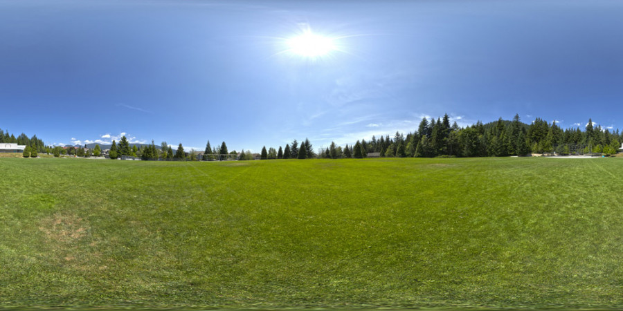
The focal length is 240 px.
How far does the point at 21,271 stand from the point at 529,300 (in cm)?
1262

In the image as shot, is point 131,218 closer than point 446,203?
Yes

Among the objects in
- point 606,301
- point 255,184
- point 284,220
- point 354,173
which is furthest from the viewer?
point 354,173

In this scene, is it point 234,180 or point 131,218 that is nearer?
point 131,218

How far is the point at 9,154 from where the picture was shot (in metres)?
68.5

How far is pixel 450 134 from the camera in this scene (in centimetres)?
7412

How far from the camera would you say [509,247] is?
27.1 ft

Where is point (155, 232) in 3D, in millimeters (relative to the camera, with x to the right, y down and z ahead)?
(-6083, 3008, 9266)

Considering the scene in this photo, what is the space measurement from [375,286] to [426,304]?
1.52 metres

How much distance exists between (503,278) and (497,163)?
2566cm

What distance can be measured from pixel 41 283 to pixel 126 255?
183 cm

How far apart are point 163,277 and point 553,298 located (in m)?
9.85

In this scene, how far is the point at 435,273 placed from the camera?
22.7 ft

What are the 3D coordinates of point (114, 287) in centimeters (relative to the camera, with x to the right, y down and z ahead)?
(-504, 337, 608)

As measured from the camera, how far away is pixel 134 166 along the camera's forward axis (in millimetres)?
22609

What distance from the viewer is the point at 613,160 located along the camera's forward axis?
2525 centimetres

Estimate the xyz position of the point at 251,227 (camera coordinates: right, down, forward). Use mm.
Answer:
(-2634, 3152, 10461)

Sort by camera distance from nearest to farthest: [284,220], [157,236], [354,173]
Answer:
[157,236]
[284,220]
[354,173]

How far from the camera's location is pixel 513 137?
259 ft

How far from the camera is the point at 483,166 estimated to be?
2402 centimetres

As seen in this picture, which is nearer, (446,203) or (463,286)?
(463,286)

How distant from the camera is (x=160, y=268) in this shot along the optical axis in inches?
278

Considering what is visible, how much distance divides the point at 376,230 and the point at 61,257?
1069cm
